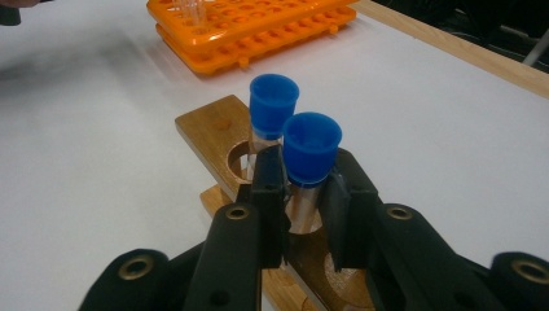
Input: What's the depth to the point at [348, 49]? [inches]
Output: approx. 13.7 inches
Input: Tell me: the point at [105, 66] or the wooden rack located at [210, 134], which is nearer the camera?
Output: the wooden rack located at [210, 134]
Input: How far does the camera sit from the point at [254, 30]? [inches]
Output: approx. 11.6 inches
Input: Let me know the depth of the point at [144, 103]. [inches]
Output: approx. 10.9 inches
